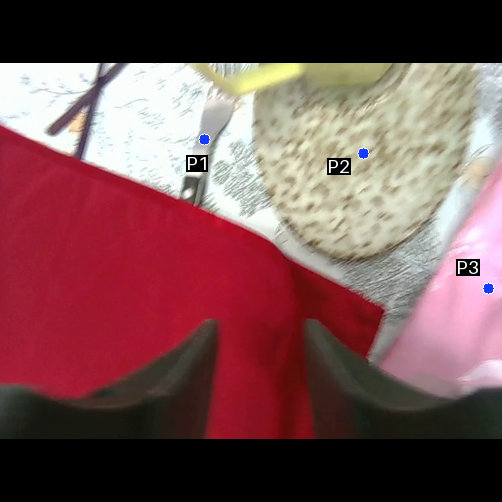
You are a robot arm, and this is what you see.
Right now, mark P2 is 11 cm from the gripper tips.
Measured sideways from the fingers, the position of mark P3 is 10 cm right.
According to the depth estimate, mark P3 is 16 cm from the camera.
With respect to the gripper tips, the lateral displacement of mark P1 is 4 cm left.
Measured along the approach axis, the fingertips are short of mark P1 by 14 cm.
